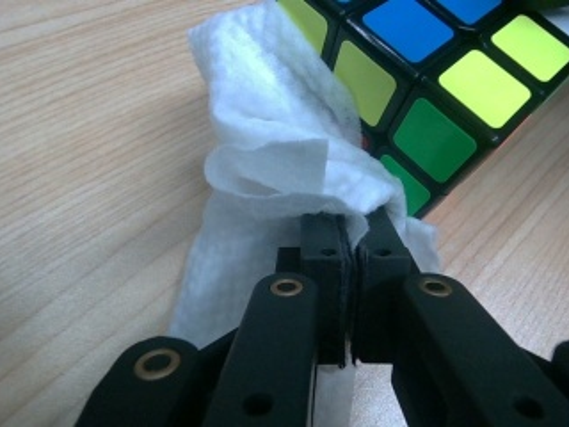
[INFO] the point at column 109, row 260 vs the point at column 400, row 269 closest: point at column 400, row 269
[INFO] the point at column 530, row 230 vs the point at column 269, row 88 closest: point at column 269, row 88
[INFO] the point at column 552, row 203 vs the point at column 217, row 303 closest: point at column 217, row 303
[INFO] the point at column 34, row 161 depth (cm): 11.4
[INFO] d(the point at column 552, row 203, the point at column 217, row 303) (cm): 11.9
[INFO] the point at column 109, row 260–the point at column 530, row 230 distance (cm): 13.1
